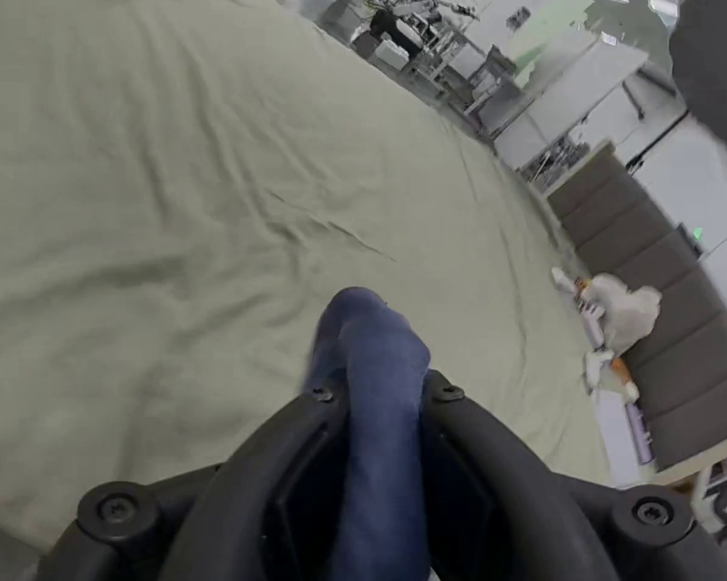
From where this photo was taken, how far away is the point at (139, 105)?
approx. 0.297 m
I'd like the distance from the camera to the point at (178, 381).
approx. 0.220 m
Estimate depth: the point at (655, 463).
approx. 0.616 m
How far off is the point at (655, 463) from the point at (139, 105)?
approx. 1.232 m
